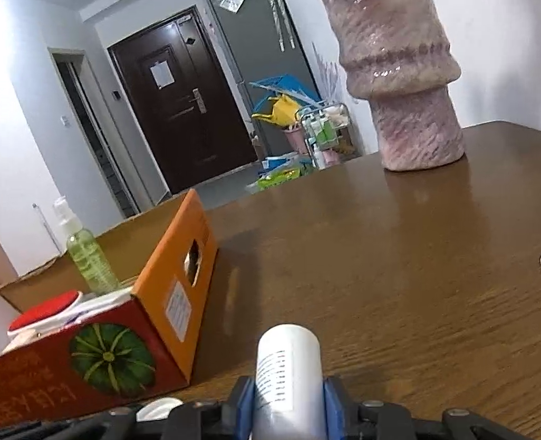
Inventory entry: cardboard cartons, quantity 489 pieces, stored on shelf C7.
Operator: The surface at (34, 39) is how far from the camera?
Robot: 8.9 ft
Operator: distance from camera to the surface at (257, 411)?
Robot: 0.4 ft
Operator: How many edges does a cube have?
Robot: 12 edges
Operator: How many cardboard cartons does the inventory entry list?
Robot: The entry lists 489 pieces.
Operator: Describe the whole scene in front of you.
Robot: I'm looking across a brown wooden table, with a white cylindrical object held at the bottom of my view between blue-tipped fingers. An orange and red cardboard box with a picture of a green round fruit or vegetable on it sits to the left, holding a green spray bottle and other items. Behind the table are a pinkish, textured column-like object, a cluster of colourful household items and a dark brown door.
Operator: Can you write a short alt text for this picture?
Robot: A tilted view across a brown wooden tabletop with a cardboard box on the left and a dark door in the background.
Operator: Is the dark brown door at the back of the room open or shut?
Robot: Shut
Operator: For this image, determine the depth of the surface at (232, 88).
Robot: 14.8 ft
Operator: How far does the white bottle located at (288, 377) lie from the point of view of this shot?
Robot: 0.4 ft
